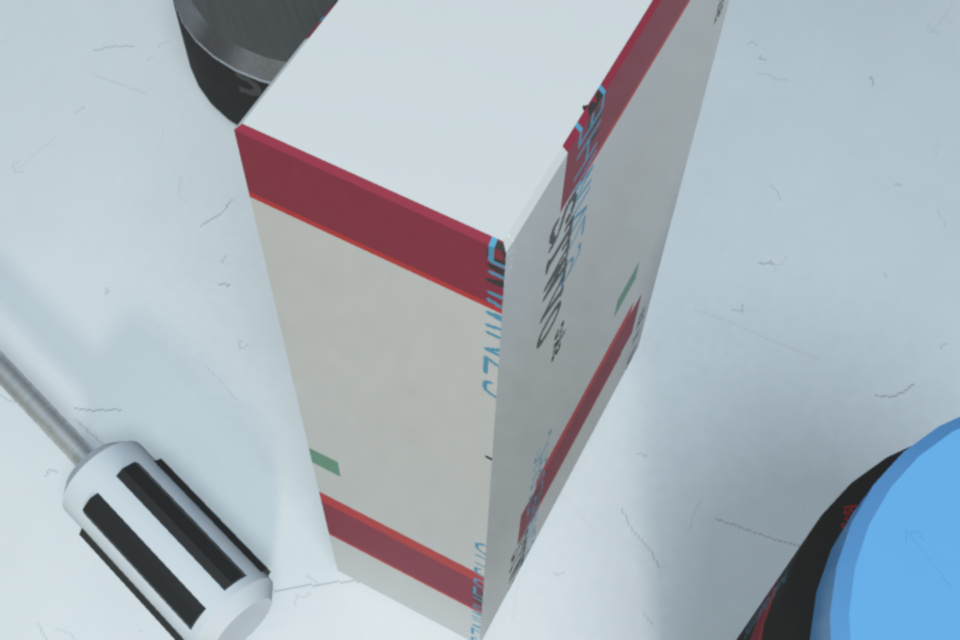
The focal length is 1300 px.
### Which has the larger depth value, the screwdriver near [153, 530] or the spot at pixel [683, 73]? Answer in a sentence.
The screwdriver near [153, 530] is the more distant one.

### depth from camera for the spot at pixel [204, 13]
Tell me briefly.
33.4cm or so.

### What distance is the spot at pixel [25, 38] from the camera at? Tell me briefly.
Maybe 37.4cm.

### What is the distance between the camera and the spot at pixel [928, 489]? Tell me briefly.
Roughly 17.9cm from the viewpoint.

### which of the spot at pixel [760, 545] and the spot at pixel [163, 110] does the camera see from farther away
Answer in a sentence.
The spot at pixel [163, 110] is further away.

